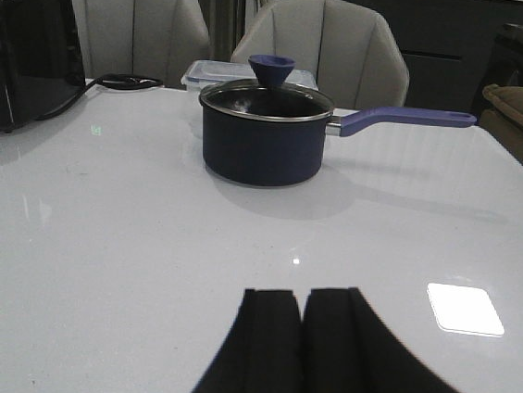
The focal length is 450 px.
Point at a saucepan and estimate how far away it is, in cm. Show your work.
Pixel: (268, 124)
Edge pixels: (203, 120), (475, 120)
Size in pixels = 475 - 203 = 272 px
True size ≈ 33.9 cm
Distance = focal length × true size / size in pixels = 450 × 33.9 / 272 = 56.1 cm
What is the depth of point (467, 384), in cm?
34.1
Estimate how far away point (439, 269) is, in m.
0.471
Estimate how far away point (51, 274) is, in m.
0.398
